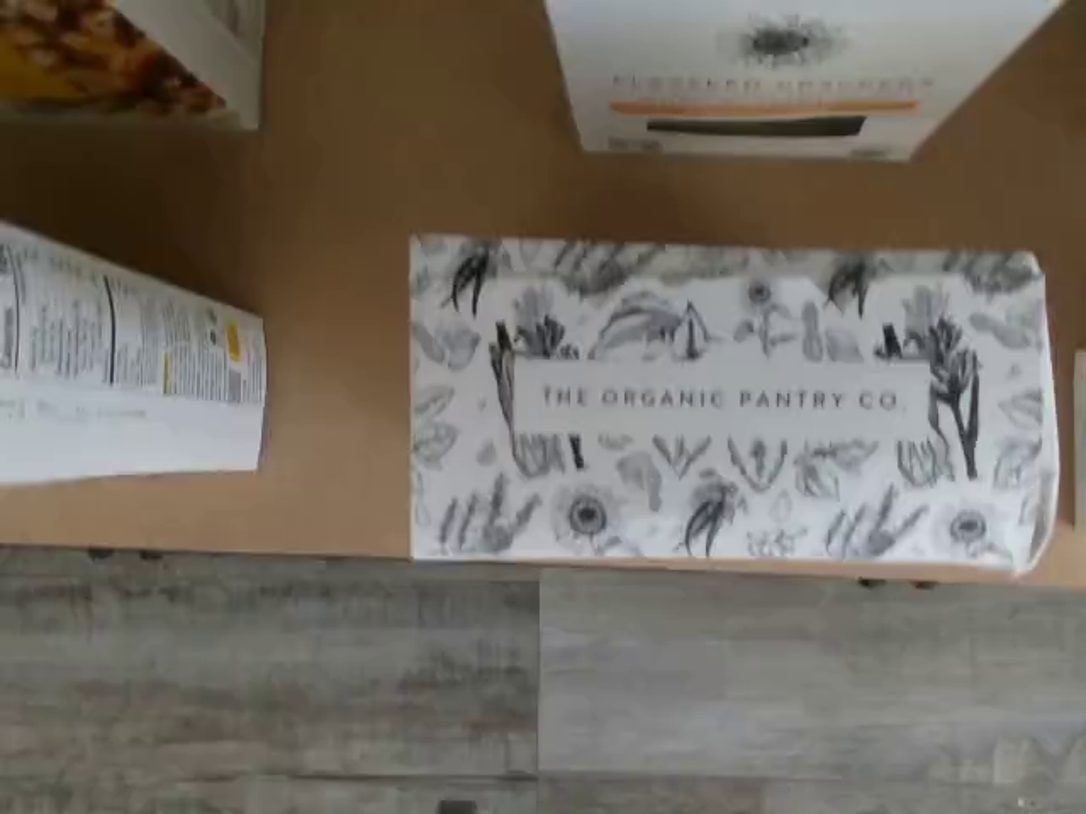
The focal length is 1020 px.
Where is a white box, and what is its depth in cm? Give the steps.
Location: (710, 77)
Endpoints: (565, 79), (985, 79)
Apparent size = 985 - 565 = 420 px
Physical size ~ 11.8 cm
Depth = focal length * physical size / apparent size = 1020 * 11.8 / 420 = 28.7 cm
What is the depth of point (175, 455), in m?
0.31
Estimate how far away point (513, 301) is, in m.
0.20
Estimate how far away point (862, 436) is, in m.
0.19
